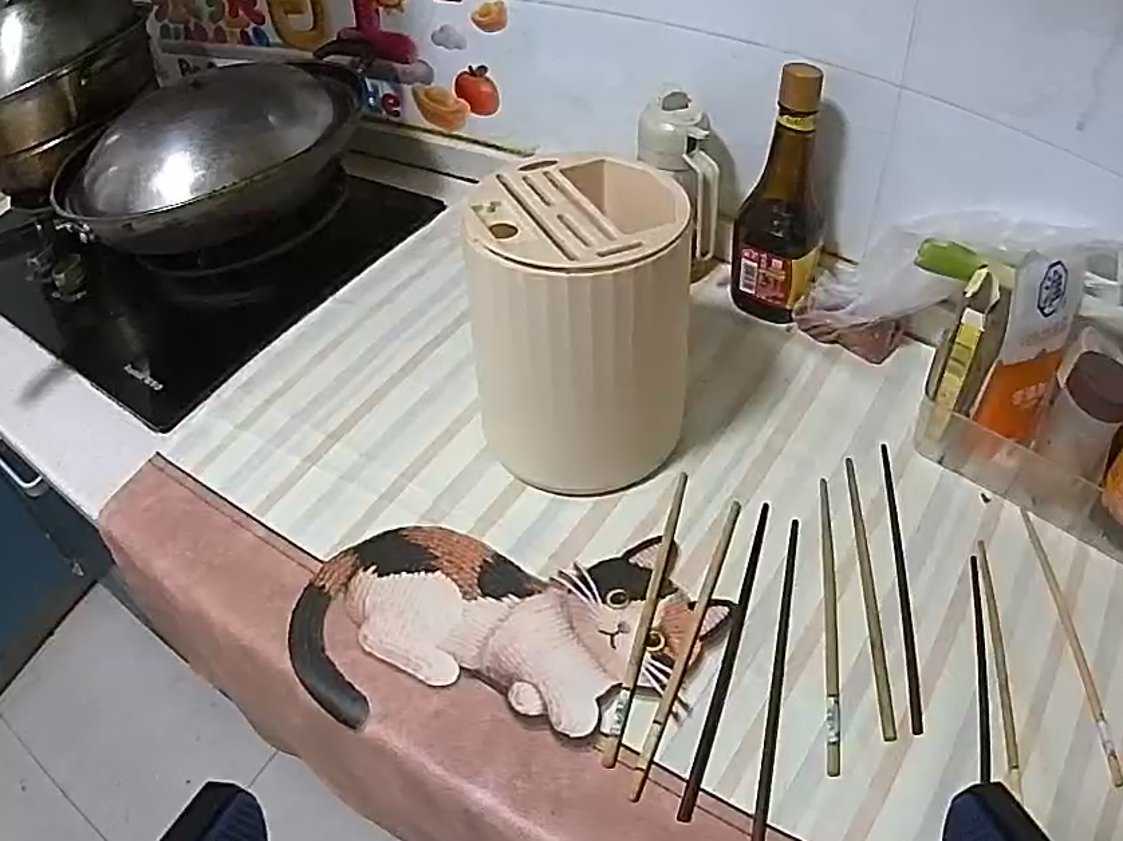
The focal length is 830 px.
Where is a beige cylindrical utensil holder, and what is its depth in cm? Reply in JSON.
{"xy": [575, 252], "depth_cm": 46.5}
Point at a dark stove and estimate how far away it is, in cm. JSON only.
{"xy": [158, 330], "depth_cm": 74.6}
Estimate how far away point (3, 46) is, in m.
0.680
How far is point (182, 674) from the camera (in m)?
1.366
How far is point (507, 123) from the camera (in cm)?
82.2
